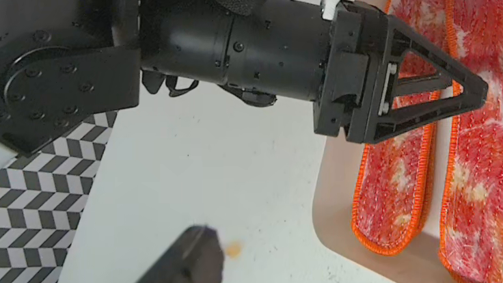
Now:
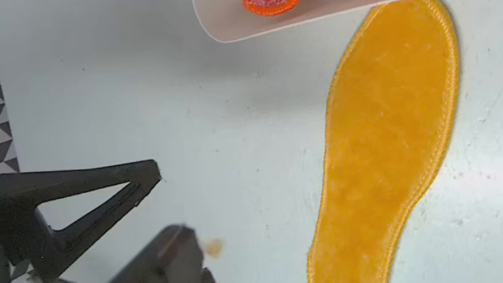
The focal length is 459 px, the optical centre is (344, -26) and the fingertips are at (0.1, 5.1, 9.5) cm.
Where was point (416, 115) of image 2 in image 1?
out of view
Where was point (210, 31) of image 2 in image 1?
[313, 219]
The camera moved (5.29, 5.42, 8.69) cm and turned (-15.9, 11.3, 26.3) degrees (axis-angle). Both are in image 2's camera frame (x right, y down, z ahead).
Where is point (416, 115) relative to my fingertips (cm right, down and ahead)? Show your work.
In image 1: out of view, so can't triangulate
Estimated depth ≈ 25.7 cm
Right of the camera ≈ 4.0 cm
Down from the camera ≈ 7.3 cm
From the fingertips = (right, down, depth) - fingertips = (4.0, 7.3, 25.7) - (0.1, 5.1, 9.5) = (3.9, 2.2, 16.2) cm
Would the fingertips close on that exact spot? no
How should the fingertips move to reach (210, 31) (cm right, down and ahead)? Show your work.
In image 1: (313, 219)
Lens distortion: small, but non-square pixels can throw off triangulation
Estimated depth ≈ 29.3 cm
Right of the camera ≈ -8.6 cm
Down from the camera ≈ 3.4 cm
From the fingertips = (right, down, depth) - fingertips = (-8.6, 3.4, 29.3) - (0.1, 5.1, 9.5) = (-8.7, -1.7, 19.8) cm
Would the fingertips close on that exact spot? no
